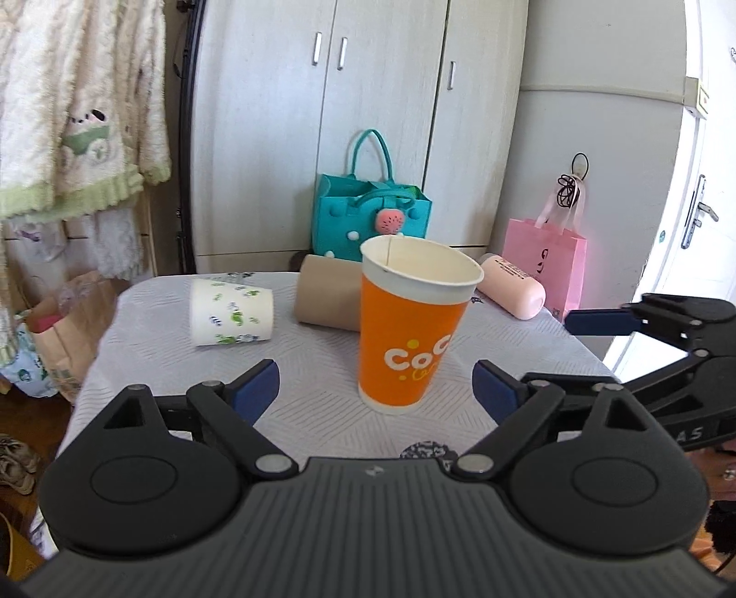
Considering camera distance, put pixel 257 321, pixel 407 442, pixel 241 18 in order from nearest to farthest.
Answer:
1. pixel 407 442
2. pixel 257 321
3. pixel 241 18

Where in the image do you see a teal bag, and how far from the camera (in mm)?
(368, 216), 801 mm

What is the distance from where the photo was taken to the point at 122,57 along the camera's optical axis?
17.03 inches

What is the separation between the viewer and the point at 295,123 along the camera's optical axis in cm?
81.7

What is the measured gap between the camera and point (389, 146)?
94.2 centimetres

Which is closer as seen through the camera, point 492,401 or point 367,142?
point 492,401

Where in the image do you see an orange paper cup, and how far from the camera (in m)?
(411, 329), 0.225 m

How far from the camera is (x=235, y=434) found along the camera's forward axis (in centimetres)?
6.8

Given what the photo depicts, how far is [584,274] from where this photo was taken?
32.90 inches

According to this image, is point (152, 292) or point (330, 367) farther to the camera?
point (152, 292)

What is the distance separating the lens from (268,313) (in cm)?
31.0

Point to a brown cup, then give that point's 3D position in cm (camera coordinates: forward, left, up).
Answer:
(329, 296), at (33.6, 4.2, -1.2)

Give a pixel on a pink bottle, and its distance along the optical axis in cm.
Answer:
(510,285), 44.2 cm

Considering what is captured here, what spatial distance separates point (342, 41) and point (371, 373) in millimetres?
871

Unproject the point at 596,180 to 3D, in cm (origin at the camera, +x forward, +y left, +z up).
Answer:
(77.5, -62.7, 29.0)

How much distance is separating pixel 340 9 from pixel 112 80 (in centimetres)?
60.6

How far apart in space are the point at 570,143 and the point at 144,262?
4.441ft

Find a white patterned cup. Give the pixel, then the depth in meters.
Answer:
(230, 313), 0.291 meters

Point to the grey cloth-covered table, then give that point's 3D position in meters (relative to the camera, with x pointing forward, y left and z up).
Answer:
(313, 377), at (0.298, 0.053, -0.083)

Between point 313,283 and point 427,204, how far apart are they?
0.586 metres

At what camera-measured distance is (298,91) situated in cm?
77.8

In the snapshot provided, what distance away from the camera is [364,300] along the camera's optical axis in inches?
9.63

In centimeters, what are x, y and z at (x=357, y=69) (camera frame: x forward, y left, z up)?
(80.0, 3.8, 58.4)
